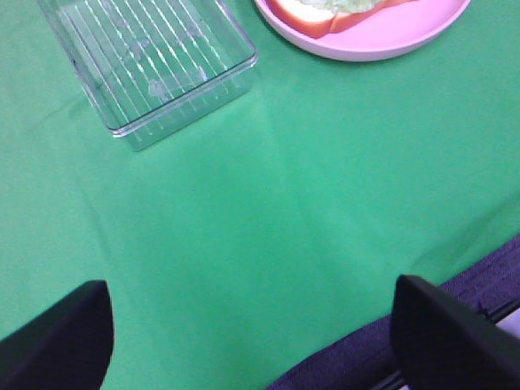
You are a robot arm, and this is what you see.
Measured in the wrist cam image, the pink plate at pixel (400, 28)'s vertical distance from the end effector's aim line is 7 cm up.
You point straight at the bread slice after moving 6 cm right and 8 cm up.
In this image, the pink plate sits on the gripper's right.
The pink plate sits 41 cm from the camera.
